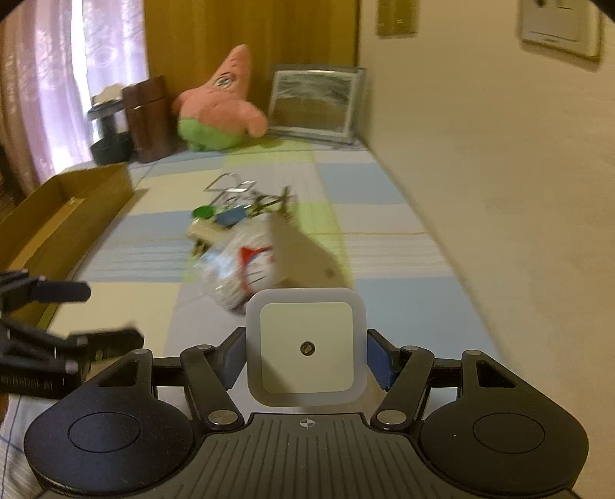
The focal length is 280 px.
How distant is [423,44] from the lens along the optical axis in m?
0.275

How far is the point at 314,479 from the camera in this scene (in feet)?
0.131

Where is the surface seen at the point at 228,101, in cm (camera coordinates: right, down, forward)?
(-15.8, -33.0, 49.8)

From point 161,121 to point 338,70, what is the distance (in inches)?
15.76

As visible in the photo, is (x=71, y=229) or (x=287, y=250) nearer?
(x=287, y=250)

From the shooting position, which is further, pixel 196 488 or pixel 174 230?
pixel 174 230

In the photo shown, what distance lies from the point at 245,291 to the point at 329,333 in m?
0.119

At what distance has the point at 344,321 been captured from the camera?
0.133 metres

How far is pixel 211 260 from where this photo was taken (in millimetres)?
260

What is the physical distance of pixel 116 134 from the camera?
53.3 centimetres

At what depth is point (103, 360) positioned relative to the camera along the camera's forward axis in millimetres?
126

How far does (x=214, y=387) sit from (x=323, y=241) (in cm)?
27.1

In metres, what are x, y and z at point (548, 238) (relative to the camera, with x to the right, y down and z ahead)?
(0.178, -0.019, 0.156)

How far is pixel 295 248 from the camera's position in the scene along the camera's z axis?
24.3cm

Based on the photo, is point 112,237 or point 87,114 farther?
point 87,114

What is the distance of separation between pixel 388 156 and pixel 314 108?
0.206 meters

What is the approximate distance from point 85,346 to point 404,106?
47.5 centimetres

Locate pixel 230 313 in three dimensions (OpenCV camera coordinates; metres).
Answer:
(-0.069, 0.044, 0.253)

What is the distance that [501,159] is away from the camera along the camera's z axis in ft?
0.648

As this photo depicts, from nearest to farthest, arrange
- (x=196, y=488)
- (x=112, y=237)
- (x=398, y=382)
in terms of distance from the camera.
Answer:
(x=196, y=488) < (x=398, y=382) < (x=112, y=237)

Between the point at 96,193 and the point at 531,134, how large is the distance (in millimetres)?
519

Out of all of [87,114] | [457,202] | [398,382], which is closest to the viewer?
[398,382]

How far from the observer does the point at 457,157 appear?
0.267m
